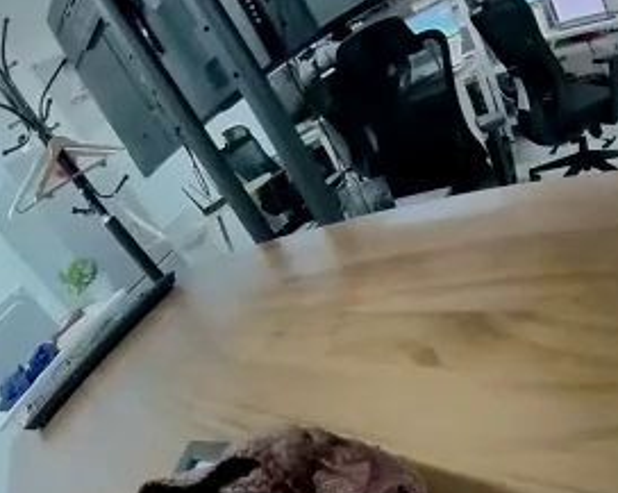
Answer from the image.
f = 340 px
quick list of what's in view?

A wooden tabletop, a fuzzy brown bundle, a long black bar-like object, a coat rack with a hanger, black office chairs, monitors and a green plant.

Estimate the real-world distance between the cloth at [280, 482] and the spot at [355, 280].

244 mm.

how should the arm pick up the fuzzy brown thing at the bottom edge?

gently, by a raised fold

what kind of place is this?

It looks like an office with desks and computer screens.

